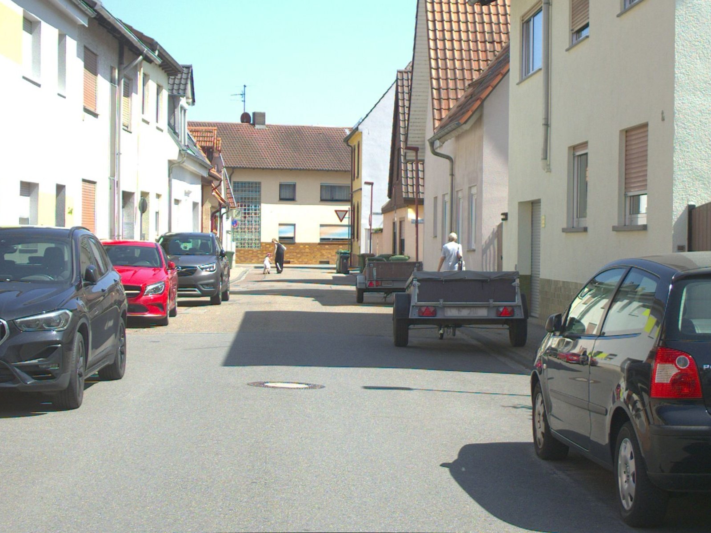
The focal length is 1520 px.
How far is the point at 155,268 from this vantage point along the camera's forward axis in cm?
2581

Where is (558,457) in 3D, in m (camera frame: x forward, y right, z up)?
(10.54, 1.40, -1.31)

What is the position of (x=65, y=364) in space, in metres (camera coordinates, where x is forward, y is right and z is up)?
(12.75, -2.43, -0.82)

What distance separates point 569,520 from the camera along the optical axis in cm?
849

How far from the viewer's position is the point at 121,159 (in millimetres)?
36021

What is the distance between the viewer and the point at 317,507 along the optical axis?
341 inches

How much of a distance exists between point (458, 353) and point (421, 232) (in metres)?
33.5

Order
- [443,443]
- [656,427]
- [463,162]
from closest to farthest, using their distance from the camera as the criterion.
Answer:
[656,427]
[443,443]
[463,162]

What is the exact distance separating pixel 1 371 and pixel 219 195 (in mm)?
48149

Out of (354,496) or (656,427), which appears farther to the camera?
(354,496)

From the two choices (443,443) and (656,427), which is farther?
(443,443)

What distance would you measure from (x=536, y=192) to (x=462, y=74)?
12156mm

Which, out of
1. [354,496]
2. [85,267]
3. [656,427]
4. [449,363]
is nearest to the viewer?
[656,427]

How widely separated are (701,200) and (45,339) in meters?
8.17

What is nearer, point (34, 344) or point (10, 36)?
point (34, 344)

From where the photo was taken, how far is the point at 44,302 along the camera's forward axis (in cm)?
1285

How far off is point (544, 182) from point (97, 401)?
14.8 metres

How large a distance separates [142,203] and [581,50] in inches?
743

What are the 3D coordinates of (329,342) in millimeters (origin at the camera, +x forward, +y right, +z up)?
(21787, -372, -1085)

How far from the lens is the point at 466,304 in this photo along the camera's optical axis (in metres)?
20.2

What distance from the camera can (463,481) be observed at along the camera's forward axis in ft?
31.8

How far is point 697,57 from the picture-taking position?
17.3 meters

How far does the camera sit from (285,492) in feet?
29.5
